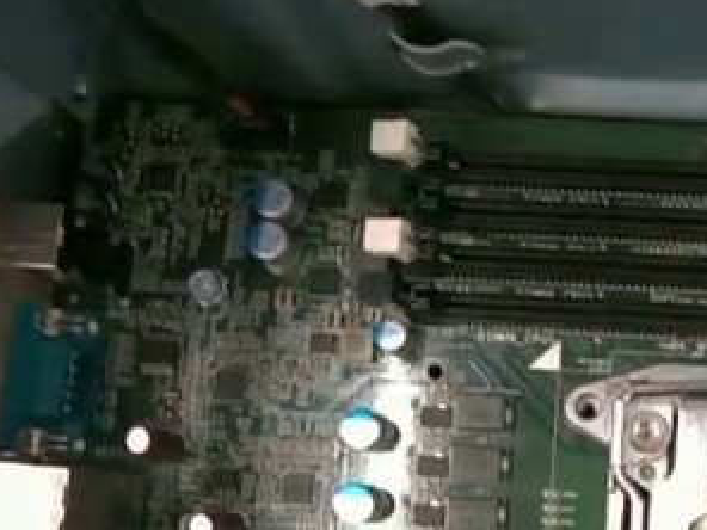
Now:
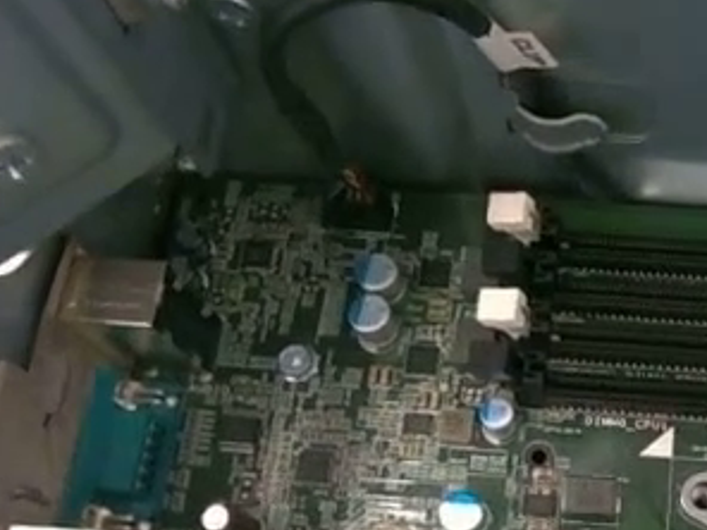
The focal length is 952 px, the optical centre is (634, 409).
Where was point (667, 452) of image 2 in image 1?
[554, 365]
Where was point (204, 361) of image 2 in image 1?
[118, 288]
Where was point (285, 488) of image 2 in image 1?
[204, 406]
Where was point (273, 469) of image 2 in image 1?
[192, 388]
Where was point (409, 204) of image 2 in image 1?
[305, 122]
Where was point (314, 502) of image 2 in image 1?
[231, 418]
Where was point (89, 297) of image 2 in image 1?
out of view
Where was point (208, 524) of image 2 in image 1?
[132, 446]
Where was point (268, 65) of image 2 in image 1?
[131, 15]
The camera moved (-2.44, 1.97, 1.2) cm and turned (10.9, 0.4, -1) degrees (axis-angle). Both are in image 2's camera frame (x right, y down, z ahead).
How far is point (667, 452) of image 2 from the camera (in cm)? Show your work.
In image 1: (554, 365)
Lens distortion: small
With the camera's turn undone = (554, 365) rotated by (-10.9, -0.4, 1) degrees = (546, 546)
Parallax in x = 546 - 667 = -121 px
Pixels from centre = 546 - 634 = -88 px
Depth = (focal length · move right - pixels from centre · move ahead) / parallax = (952 · (-2.44) - (-88) · 1.2) / (-121) = (-2322.88 - (-105.6)) / (-121) = -2217.28 / (-121) = 18.3 cm
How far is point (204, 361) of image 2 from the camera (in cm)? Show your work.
In image 1: (118, 288)
Lens distortion: small
With the camera's turn undone = (118, 288) rotated by (-10.9, -0.4, 1) degrees = (114, 461)
Parallax in y = 461 - 361 = 100 px
Pixels from centre = 461 - 409 = 52 px
Depth = (focal length · move down - pixels from centre · move ahead) / parallax = (952 · 1.97 - 52 · 1.2) / 100 = (1875.44 - 62.4) / 100 = 1813.04 / 100 = 18.1 cm
